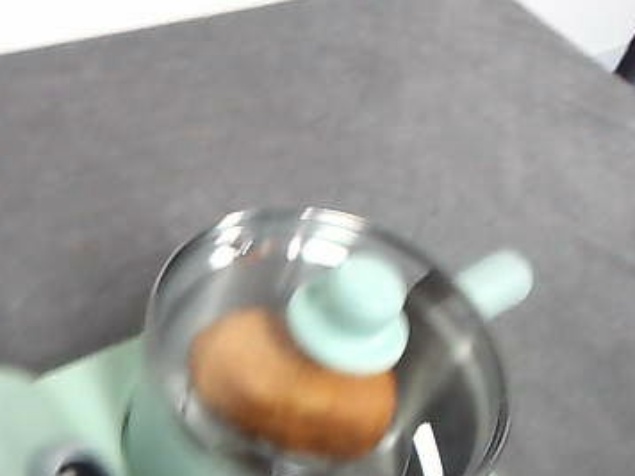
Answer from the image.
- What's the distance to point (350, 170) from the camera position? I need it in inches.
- 26.2 inches
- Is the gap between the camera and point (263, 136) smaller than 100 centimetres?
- Yes
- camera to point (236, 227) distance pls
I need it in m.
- 0.365 metres
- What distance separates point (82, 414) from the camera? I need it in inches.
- 14.5 inches
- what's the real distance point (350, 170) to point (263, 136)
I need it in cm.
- 7.6 centimetres
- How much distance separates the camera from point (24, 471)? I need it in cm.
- 31.3 centimetres
